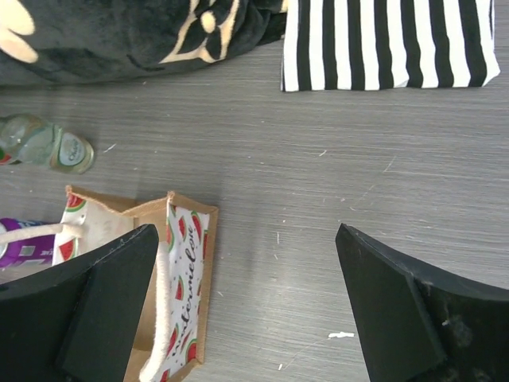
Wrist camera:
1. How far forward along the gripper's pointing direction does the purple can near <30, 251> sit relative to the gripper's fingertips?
0.126 meters more.
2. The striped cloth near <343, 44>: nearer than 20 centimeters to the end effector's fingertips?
No
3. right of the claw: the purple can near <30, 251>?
No
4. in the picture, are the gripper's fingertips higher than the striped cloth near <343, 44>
No.
